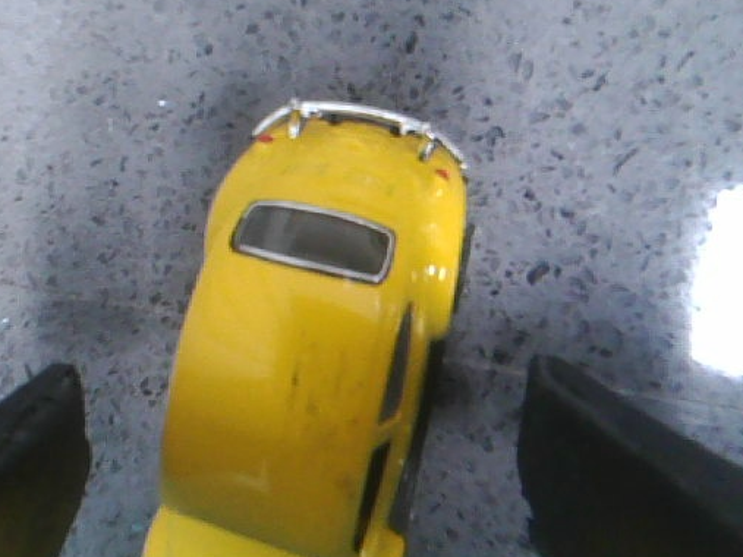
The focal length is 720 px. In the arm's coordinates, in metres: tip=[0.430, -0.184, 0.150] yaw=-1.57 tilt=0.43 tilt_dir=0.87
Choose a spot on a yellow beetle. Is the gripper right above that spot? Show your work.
Yellow beetle: at (320, 308)
Going straight down, the gripper lands at: (294, 447)
Gap right in the picture ≈ 0.005 m
Gap up in the picture ≈ 0.024 m
Picture right, in the arm's axes = (cos(yaw), sin(yaw)) = (cos(-1.57), sin(-1.57)) = (0.001, -1.000)
Picture up, in the arm's axes = (-sin(yaw), cos(yaw)) = (1.000, 0.001)
Move = gap right × picture right + gap up × picture up = 0.005 × (0.001, -1.000) + 0.024 × (1.000, 0.001) = (0.024, -0.005) m
Target = tip + move = (0.430, -0.184) + (0.024, -0.005) = (0.454, -0.189) m
Length of the move = √(0.024² + (-0.005)²) = 0.025 m
Lined up (within 0.02 m)? 0.025 ≥ 0.02, so no
